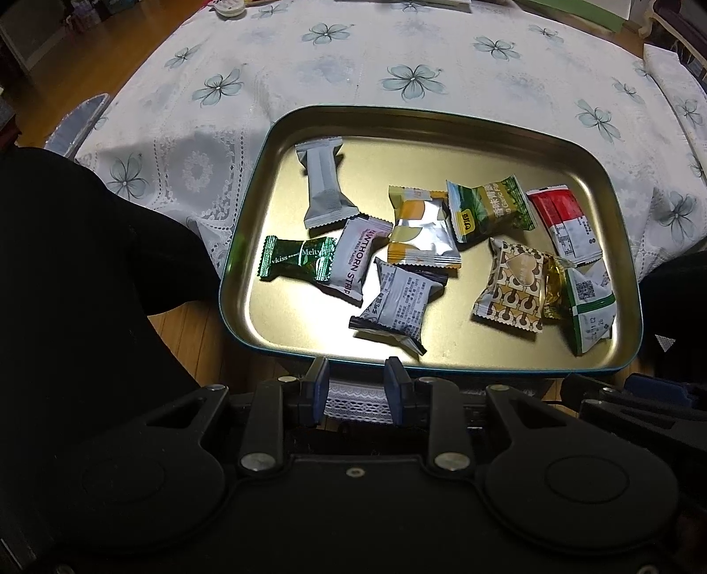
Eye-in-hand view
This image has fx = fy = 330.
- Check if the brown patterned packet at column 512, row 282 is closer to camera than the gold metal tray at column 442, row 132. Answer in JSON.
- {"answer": true}
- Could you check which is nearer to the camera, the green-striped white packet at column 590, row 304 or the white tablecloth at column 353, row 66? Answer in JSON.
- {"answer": "green-striped white packet"}
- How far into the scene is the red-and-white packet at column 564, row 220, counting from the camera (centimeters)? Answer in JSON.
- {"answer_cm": 23}
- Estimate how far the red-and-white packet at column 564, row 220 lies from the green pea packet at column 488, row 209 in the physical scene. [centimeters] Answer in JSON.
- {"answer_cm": 8}
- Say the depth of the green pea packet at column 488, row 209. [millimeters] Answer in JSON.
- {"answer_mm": 223}
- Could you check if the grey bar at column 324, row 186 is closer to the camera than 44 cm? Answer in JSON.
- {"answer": true}
